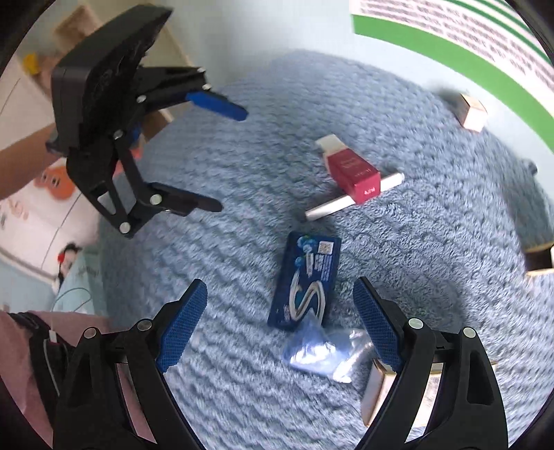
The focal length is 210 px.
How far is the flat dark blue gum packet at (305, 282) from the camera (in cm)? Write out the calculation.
Actual span ≈ 4.9 cm
Edge pixels: (278, 276), (333, 289)
Apparent span = √((333 − 278)² + (289 − 276)²) = 57 px
Depth = focal length × actual span / apparent span = 210 × 4.9 / 57 = 18.1 cm
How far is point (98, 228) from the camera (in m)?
0.35
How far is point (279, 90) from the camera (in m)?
0.34
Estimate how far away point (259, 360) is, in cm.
17.0
